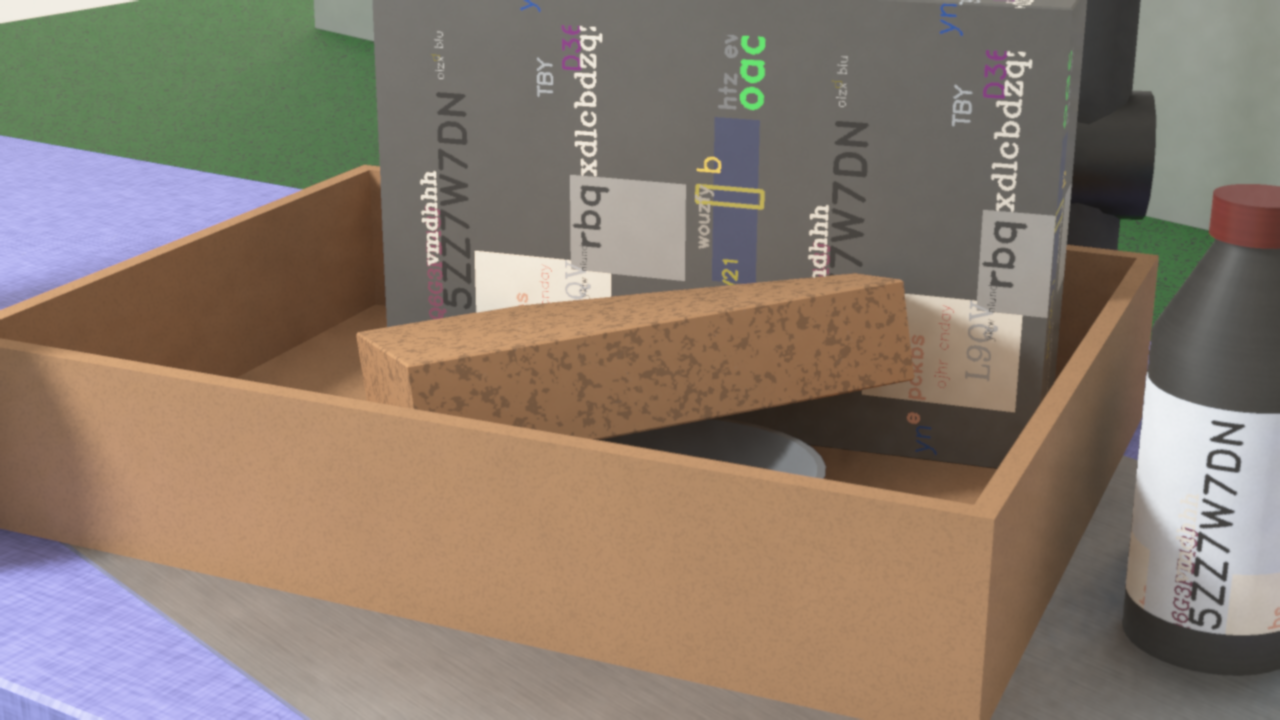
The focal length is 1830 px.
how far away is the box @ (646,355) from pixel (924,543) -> 16.5 centimetres
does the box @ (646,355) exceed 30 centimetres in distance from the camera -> yes
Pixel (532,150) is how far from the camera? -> 77.1 centimetres
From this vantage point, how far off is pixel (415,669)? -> 59.9 centimetres
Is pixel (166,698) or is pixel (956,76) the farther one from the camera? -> pixel (956,76)
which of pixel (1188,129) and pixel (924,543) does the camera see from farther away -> pixel (1188,129)
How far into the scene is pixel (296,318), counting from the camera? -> 88.9 centimetres
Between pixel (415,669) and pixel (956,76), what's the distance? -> 30.6 centimetres
